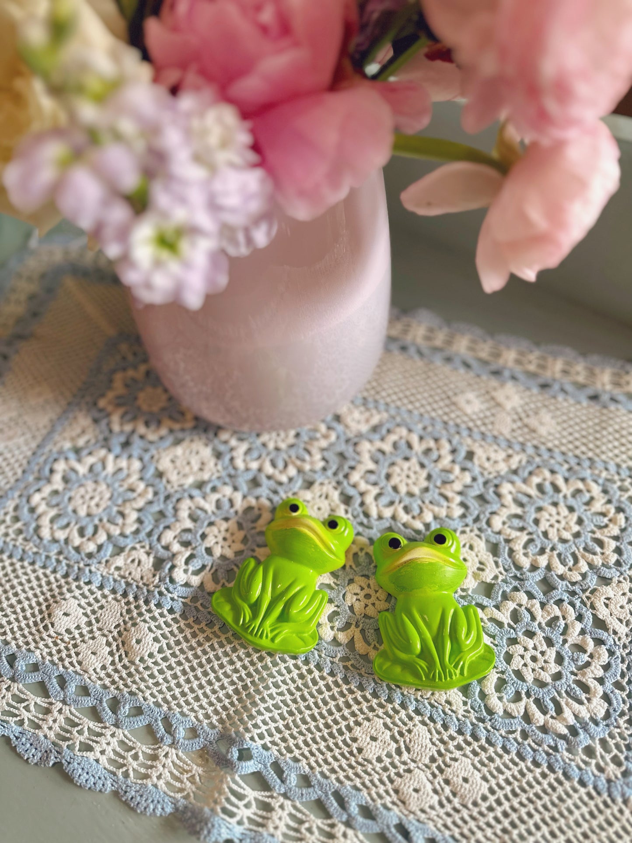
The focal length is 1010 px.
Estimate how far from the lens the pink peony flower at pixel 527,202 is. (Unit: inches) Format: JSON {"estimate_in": 15.2}
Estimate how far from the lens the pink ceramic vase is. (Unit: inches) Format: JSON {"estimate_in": 19.3}
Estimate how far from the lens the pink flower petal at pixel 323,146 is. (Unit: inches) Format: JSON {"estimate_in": 14.7}
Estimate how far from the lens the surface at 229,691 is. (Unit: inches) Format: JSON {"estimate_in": 20.0}
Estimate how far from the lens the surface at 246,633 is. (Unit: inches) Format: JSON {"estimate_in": 20.2}
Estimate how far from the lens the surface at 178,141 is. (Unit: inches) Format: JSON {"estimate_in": 13.5}
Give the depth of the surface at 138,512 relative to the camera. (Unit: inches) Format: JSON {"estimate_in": 22.4}
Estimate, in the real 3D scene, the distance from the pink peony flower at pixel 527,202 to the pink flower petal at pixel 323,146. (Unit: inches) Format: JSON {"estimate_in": 3.2}
